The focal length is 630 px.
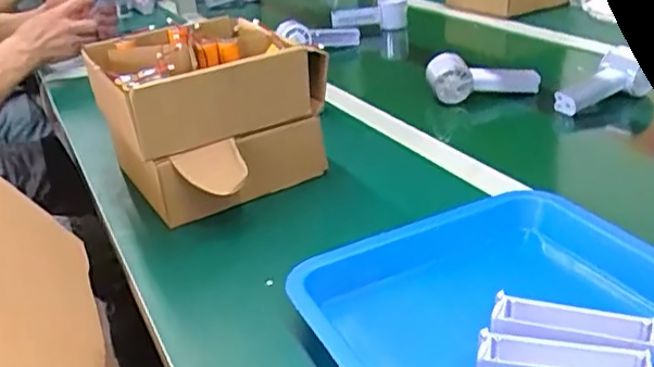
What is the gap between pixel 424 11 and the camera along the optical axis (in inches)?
55.65

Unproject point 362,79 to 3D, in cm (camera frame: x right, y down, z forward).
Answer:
(8.2, -24.0, 146.5)

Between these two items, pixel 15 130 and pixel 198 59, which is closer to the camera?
pixel 198 59

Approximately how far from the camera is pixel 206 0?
1829mm

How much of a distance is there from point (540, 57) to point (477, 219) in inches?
36.37

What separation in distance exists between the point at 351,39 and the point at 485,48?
316 millimetres

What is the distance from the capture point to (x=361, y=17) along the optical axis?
52.93 inches

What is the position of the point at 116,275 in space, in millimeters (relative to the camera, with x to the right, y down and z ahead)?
(-358, 156, 1078)

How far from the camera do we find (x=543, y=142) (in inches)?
39.94

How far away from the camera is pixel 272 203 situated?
70.2 cm

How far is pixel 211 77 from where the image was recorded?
0.631 metres

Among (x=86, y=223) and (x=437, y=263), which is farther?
(x=86, y=223)

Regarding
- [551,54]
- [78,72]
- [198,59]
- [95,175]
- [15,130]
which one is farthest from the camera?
[15,130]

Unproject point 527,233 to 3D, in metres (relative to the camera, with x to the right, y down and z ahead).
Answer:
(0.181, 0.046, 0.571)

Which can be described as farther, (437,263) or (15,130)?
(15,130)

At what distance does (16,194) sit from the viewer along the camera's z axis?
61.0cm

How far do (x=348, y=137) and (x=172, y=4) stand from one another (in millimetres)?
1233

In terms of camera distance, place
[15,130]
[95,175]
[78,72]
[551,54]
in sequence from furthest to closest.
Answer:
[15,130]
[551,54]
[78,72]
[95,175]

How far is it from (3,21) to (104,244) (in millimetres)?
898

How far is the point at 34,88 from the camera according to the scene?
1583 millimetres

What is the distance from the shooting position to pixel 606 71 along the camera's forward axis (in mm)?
878

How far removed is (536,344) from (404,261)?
6.14 inches

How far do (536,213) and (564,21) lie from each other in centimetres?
93.8
